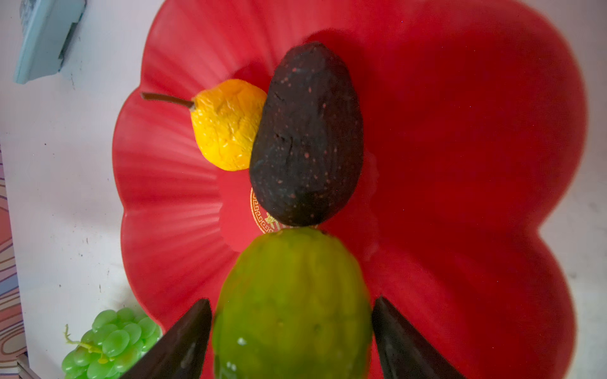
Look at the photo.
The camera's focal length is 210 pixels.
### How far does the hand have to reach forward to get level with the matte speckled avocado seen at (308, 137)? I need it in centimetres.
3 centimetres or so.

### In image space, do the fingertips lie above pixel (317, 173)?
No.

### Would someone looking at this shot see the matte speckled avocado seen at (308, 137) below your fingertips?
No.

